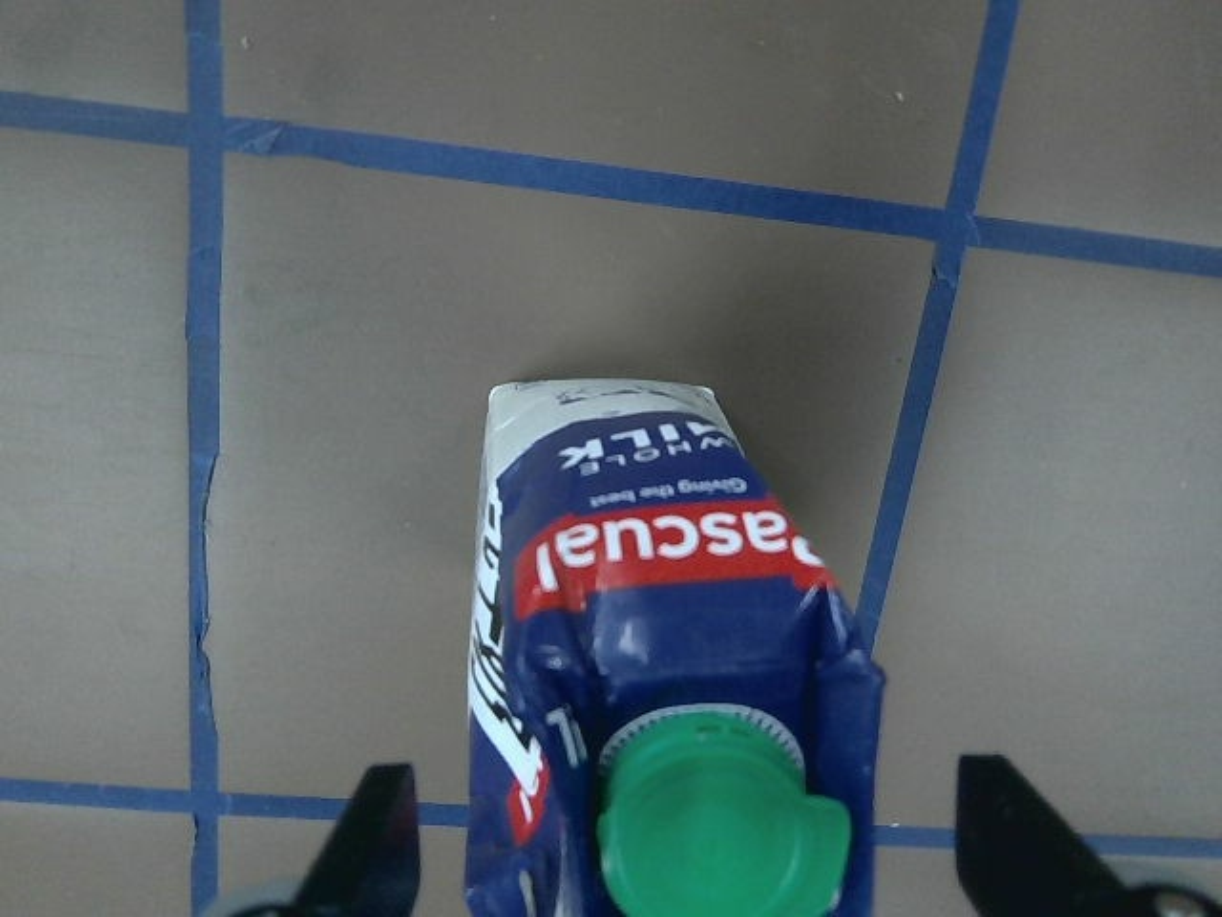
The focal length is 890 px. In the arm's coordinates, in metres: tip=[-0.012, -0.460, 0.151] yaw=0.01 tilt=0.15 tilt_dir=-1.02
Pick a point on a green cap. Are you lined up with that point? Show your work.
Green cap: pixel (724, 839)
Spot straight below the gripper: (614, 518)
Gap right in the image ≈ 0.001 m
Gap up in the image ≈ 0.014 m (as if seen from straight overhead; perspective puts the point's pixel below the landing spot)
Image right, in the arm's axes = (cos(yaw), sin(yaw)) = (cos(0.01), sin(0.01)) = (1.000, 0.010)
Image up, in the arm's axes = (-sin(yaw), cos(yaw)) = (-0.010, 1.000)
Move = gap right × image right + gap up × image up = 0.001 × (1.000, 0.010) + 0.014 × (-0.010, 1.000) = (0.001, 0.014) m
Target = tip + move = (-0.012, -0.460) + (0.001, 0.014) = (-0.011, -0.446) m
Distance to move = √(0.001² + 0.014²) = 0.014 m
Lined up (within 0.02 m)? 0.014 < 0.02, so yes
